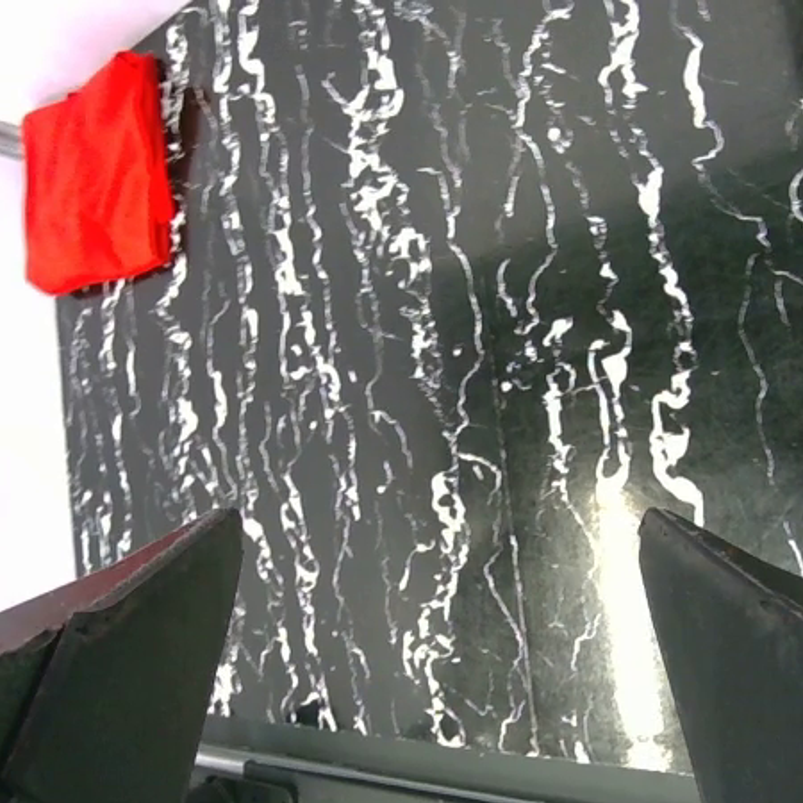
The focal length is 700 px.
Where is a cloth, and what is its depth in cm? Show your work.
Position in the image: (100, 200)
Edges: (93, 76), (101, 282)
Apparent size = sqrt((101 - 93)^2 + (282 - 76)^2) = 206 px
Actual size: about 21.3 cm
Distance = focal length * actual size / apparent size = 700 * 21.3 / 206 = 72.4 cm
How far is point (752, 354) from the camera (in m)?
0.40
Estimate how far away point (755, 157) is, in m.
0.40
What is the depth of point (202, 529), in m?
0.13
